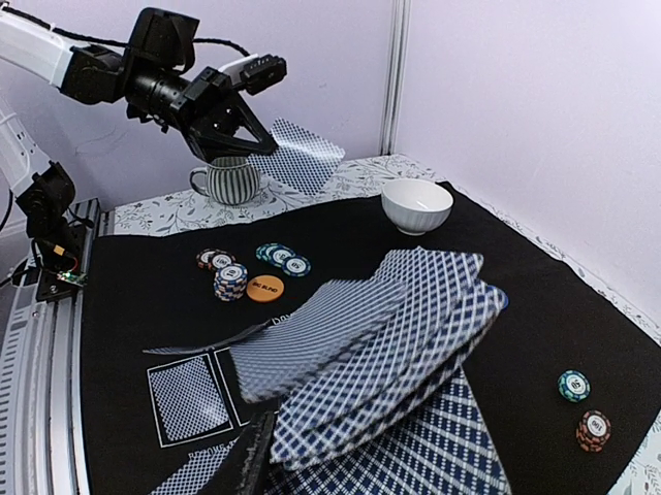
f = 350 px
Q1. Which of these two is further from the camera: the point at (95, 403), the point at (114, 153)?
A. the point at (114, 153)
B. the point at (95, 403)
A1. A

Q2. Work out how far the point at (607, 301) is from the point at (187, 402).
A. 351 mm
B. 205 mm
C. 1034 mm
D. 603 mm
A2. D

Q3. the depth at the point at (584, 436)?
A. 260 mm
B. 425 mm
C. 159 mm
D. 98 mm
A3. A

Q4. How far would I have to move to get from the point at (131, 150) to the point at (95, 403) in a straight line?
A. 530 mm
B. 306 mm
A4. A

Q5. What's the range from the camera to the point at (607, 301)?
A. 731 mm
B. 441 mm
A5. B

